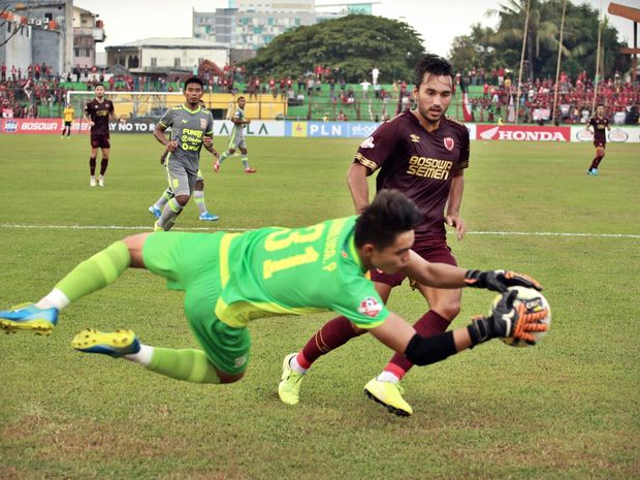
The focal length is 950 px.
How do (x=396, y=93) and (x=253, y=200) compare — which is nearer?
(x=253, y=200)

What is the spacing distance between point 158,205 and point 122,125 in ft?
136

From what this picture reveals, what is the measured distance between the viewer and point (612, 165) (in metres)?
35.3

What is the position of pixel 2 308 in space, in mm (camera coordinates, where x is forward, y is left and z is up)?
(9624, 3213, -690)

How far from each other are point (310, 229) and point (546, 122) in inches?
2375

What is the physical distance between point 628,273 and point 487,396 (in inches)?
249

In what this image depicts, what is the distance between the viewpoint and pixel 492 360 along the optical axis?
783 cm

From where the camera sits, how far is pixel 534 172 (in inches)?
1203

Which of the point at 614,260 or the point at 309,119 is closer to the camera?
the point at 614,260

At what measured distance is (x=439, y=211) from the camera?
23.4 ft

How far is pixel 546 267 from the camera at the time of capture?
1266 cm

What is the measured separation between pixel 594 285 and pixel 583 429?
5697mm

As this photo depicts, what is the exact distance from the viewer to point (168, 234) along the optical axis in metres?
5.45

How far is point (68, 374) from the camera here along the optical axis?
7.11 meters

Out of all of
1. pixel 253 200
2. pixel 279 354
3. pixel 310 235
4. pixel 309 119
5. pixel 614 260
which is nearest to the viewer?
pixel 310 235

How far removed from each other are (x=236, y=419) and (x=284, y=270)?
1.59 metres

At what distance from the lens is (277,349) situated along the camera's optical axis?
8138 millimetres

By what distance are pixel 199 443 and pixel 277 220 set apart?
38.4 feet

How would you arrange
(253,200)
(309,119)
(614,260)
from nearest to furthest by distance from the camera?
(614,260) < (253,200) < (309,119)

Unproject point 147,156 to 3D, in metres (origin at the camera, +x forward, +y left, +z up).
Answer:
(36.58, 6.64, 3.21)

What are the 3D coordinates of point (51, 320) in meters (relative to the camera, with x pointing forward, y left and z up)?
(4.94, 1.40, -0.42)

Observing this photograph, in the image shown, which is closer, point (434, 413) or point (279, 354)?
point (434, 413)

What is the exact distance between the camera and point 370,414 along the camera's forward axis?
6.34m
